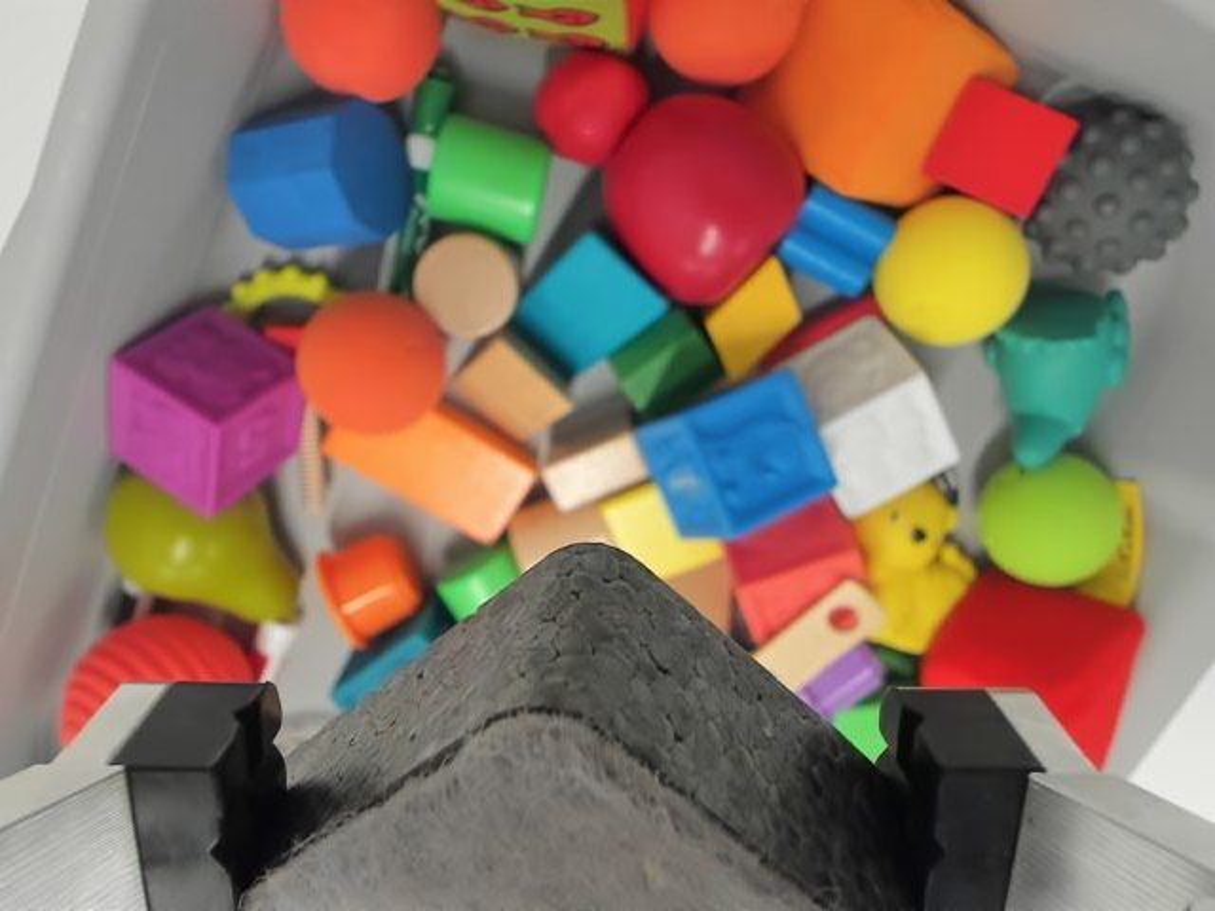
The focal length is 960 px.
Prompt: Suppose a coordinate system puts the green ball seen at column 1048, row 520 at a higher x than the green cylinder seen at column 490, row 169. Toward which image side, right or left, does x increase?
Response: Right

Prompt: From the point of view of a person staring straight into this camera, is the yellow ball seen at column 952, row 279 toward their right or left?
Response: Left

Prompt: Sorting detections by x ascending, would the yellow ball seen at column 952, row 279 come before or after an object sitting exactly at the image centre?
Response: After

Prompt: Is this statement false or true: the green ball seen at column 1048, row 520 is not to the left of the green cylinder seen at column 490, row 169?
Response: True

